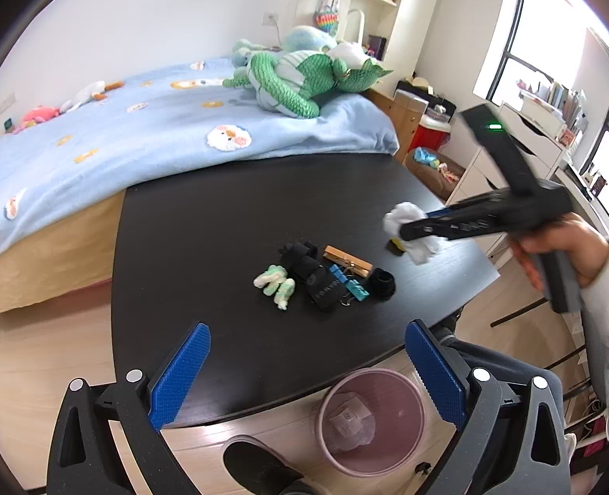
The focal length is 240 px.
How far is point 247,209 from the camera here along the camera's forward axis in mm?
342

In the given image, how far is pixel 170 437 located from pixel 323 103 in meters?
0.943

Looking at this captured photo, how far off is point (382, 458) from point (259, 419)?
0.299 meters

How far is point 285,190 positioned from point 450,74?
1.793m

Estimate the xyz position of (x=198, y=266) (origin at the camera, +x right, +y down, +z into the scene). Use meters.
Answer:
(-0.126, 0.022, 0.268)

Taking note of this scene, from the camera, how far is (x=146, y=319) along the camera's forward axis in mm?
213

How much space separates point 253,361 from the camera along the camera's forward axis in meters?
0.210

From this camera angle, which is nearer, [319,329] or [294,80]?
[319,329]

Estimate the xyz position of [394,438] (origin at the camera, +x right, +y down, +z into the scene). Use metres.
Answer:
(0.188, 0.397, 0.363)

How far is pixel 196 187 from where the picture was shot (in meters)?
0.359

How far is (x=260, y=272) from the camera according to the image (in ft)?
0.909

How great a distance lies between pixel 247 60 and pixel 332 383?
2.547 feet

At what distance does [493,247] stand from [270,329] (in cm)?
113.0

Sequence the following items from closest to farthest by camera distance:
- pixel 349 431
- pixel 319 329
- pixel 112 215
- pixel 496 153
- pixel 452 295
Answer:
pixel 496 153
pixel 319 329
pixel 452 295
pixel 112 215
pixel 349 431

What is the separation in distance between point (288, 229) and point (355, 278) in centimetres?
11.1

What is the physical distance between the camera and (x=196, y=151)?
14.95 inches

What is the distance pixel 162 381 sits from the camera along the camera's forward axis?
0.063 meters

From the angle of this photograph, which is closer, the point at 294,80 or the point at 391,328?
the point at 391,328

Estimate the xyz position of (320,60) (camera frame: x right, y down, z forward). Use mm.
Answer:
(37, -446, 449)

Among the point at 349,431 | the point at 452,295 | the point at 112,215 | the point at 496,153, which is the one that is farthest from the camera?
the point at 349,431

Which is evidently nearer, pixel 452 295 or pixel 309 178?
pixel 452 295

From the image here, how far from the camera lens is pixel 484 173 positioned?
0.840m

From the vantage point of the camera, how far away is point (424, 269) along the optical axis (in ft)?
1.054
